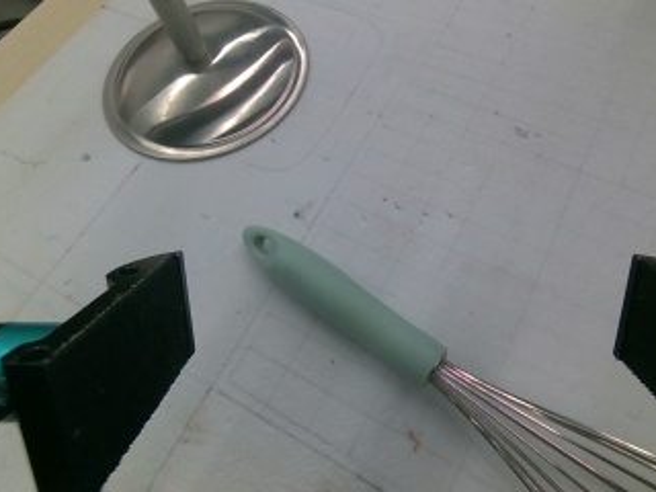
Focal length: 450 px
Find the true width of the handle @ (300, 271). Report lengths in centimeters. 2.3 cm wide.
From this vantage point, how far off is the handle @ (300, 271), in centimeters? Maybe 22.7 cm.
